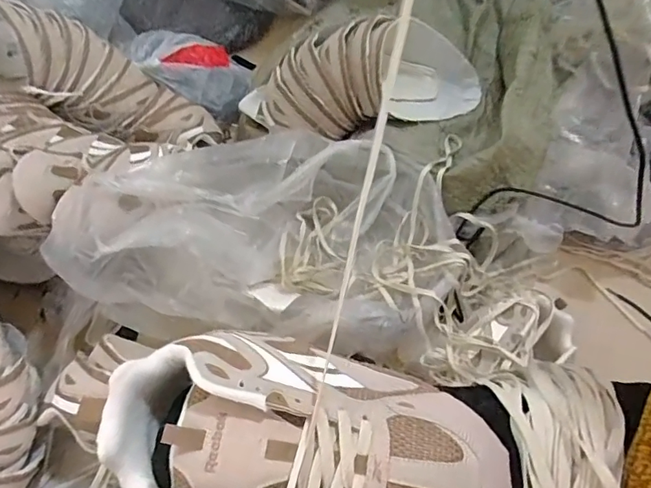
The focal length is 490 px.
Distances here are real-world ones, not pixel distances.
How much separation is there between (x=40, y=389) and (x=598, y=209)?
83.2cm

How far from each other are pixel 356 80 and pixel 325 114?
7.4 cm

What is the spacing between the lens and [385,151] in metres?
0.756

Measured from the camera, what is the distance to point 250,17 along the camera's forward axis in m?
1.044

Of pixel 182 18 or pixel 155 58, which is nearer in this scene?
pixel 155 58

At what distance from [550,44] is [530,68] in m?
0.129

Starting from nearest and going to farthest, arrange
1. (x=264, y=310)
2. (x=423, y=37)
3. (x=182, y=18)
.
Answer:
(x=264, y=310)
(x=423, y=37)
(x=182, y=18)

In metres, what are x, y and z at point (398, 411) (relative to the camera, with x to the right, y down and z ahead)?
(0.048, 0.110, 0.320)

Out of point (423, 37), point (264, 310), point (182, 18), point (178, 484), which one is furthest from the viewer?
point (182, 18)

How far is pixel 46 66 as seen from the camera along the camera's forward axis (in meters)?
0.742

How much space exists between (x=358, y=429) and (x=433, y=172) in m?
0.517

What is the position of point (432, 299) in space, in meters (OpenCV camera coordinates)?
(0.147, 0.076, 0.670)

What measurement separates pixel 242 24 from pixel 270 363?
0.907m

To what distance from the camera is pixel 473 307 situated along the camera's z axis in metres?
0.774

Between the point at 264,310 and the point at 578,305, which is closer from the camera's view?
the point at 264,310

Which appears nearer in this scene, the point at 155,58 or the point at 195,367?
the point at 195,367

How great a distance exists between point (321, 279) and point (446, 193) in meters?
0.233

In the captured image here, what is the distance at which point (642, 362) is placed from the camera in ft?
2.463

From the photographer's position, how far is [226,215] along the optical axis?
2.318 ft

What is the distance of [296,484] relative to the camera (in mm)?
288

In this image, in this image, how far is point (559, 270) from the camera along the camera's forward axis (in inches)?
31.60

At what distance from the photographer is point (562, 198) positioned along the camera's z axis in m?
0.751

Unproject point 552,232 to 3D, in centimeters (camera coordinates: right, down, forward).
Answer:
(34.7, -1.7, 74.5)
